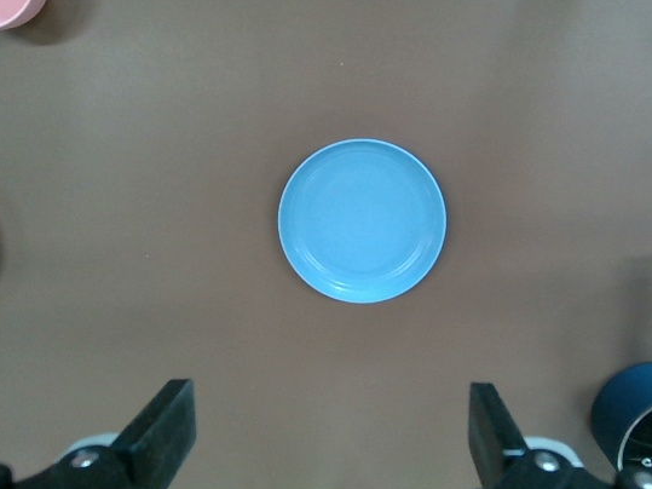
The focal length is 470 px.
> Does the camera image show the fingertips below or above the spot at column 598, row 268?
below
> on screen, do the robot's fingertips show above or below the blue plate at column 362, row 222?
below
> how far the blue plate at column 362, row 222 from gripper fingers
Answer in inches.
16.5 inches
